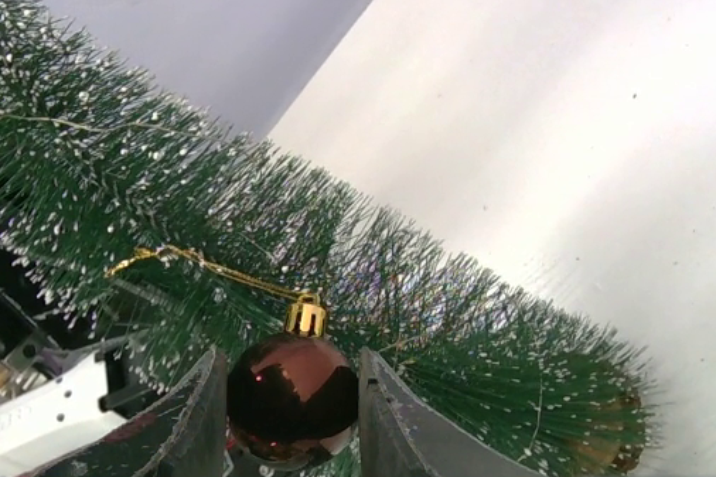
> Is the list [the tree, the dark red bauble] already sorted by image x from smallest to largest, with x growing rightward?
yes
> If the photo is revealed on screen with an upward wipe, which of the tree or the dark red bauble shows up first?
the dark red bauble
> If the arm jogs its gripper a bit to the left in the camera image, does that move it toward or away from the tree?
toward
